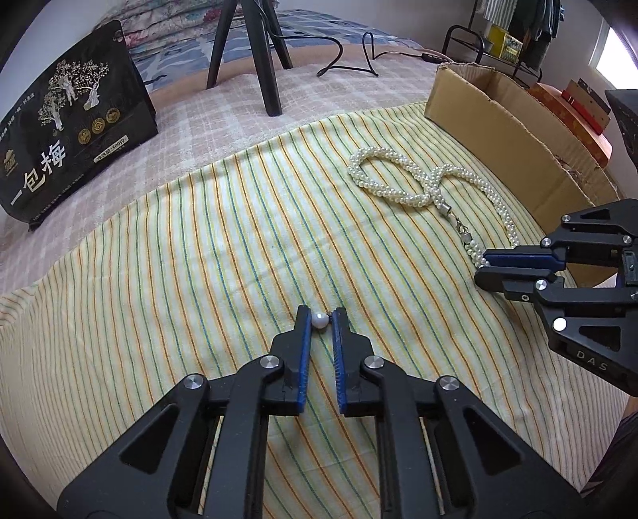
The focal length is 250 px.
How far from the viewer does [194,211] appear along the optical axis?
0.483 feet

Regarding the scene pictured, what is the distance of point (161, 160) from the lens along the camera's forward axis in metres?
0.175

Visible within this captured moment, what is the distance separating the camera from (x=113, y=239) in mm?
135

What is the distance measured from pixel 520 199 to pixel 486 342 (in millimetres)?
140

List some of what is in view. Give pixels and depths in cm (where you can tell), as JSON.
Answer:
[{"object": "white pearl earring", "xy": [319, 321], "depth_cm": 11.7}, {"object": "thick pearl necklace", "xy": [403, 179]}, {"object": "striped cloth", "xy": [199, 258], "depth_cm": 13.2}, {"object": "black cable", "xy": [355, 68]}, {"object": "black snack bag", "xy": [68, 136]}]

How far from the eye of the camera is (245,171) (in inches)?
6.45

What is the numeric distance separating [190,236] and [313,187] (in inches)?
3.38

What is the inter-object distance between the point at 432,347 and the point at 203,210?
6.30 inches

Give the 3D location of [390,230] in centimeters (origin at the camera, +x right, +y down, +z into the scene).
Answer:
(4.3, -1.3, 14.6)

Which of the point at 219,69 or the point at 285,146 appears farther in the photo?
the point at 219,69

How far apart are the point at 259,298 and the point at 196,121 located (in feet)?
0.663

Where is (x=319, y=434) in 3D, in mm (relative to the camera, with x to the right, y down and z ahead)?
(0, 86, 93)

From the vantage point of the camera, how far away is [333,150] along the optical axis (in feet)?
0.583

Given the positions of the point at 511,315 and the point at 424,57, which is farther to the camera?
the point at 424,57

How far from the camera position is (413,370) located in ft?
0.353

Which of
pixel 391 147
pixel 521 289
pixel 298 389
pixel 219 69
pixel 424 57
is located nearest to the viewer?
pixel 298 389

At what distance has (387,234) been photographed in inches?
5.68

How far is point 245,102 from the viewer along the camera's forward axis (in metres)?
0.221
